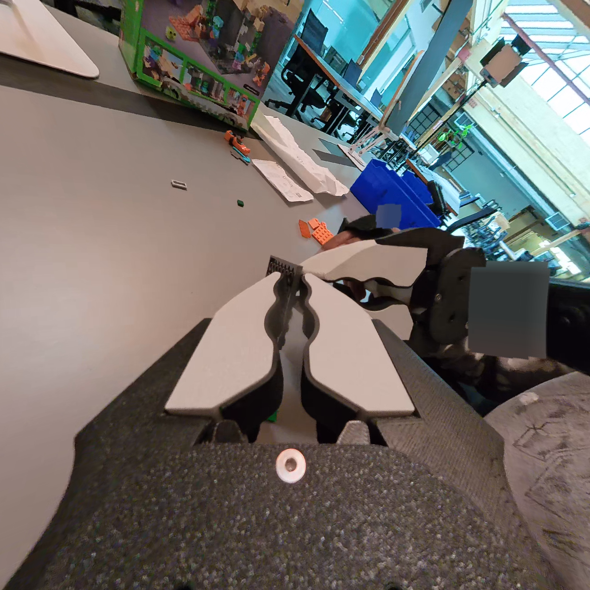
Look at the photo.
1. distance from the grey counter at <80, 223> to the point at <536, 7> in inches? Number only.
279.6
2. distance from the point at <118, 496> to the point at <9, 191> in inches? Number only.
9.1
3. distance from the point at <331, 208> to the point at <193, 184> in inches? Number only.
12.3
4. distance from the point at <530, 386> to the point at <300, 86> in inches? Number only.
140.0
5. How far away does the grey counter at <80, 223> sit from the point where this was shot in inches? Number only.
7.3
